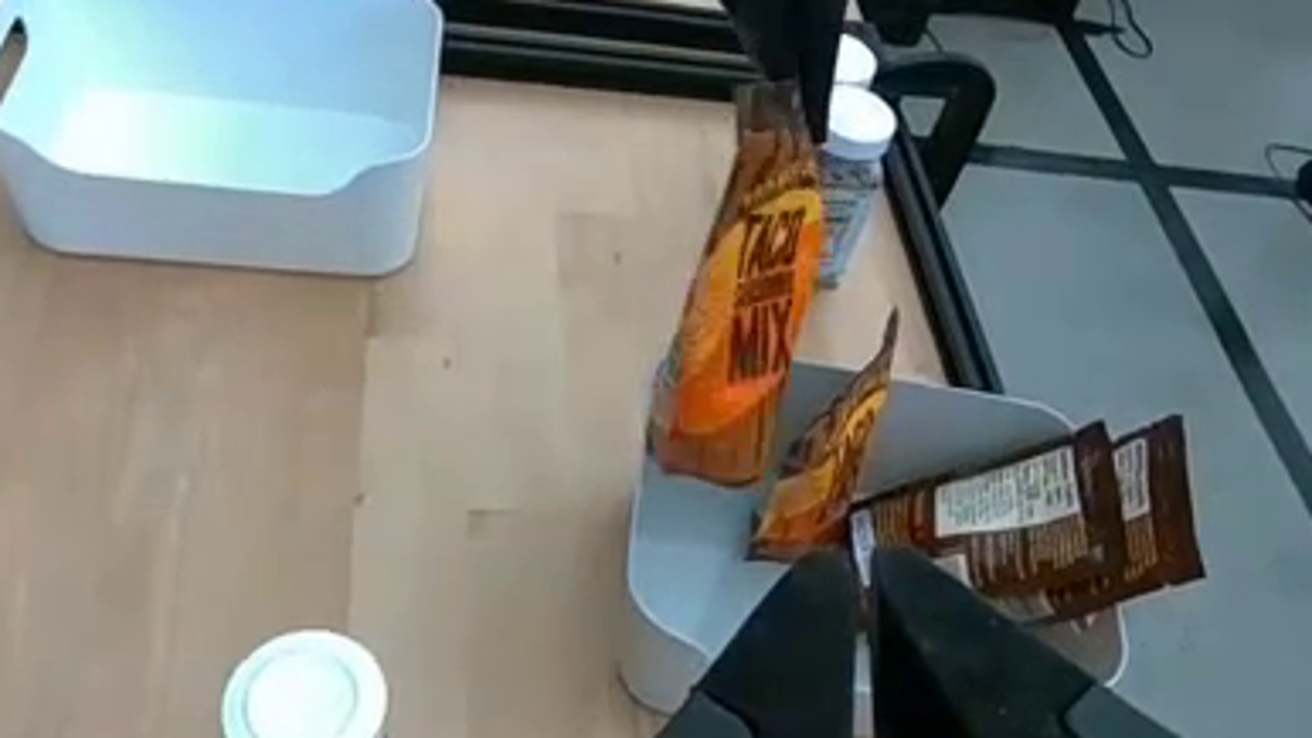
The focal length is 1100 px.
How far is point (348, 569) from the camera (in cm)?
45.2
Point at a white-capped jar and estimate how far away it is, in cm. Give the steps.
Position in the image: (304, 692)
Endpoints: (222, 726), (385, 726)
Size in pixels = 385 - 222 = 163 px
True size ≈ 4.3 cm
Distance from the camera = focal length × true size / size in pixels = 1100 × 4.3 / 163 = 29.0 cm
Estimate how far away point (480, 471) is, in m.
0.49
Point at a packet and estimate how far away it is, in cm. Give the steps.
Position in the image: (725, 365)
Endpoints: (698, 475), (798, 93)
Size in pixels = √((798 - 698)² + (475 - 93)²) = 395 px
True size ≈ 11.8 cm
Distance from the camera = focal length × true size / size in pixels = 1100 × 11.8 / 395 = 32.9 cm
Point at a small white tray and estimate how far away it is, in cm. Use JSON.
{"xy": [953, 430], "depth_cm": 49.7}
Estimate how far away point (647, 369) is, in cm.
55.5
